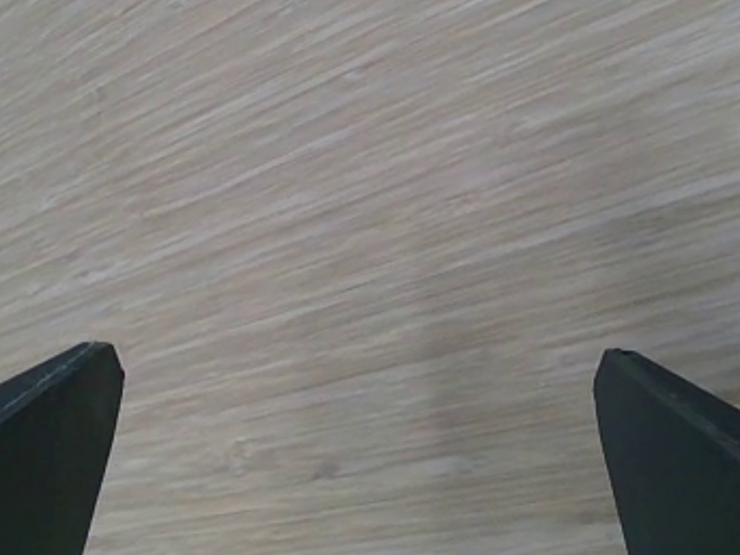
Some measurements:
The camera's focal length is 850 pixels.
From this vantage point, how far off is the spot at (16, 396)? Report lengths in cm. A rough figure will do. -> 11 cm.
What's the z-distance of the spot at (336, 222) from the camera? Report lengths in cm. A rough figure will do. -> 27 cm.
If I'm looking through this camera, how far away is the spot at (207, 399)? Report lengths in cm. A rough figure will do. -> 28 cm.
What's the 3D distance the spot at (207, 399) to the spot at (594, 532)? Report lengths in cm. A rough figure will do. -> 14 cm.
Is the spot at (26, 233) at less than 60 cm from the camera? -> Yes.
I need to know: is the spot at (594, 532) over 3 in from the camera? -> Yes.
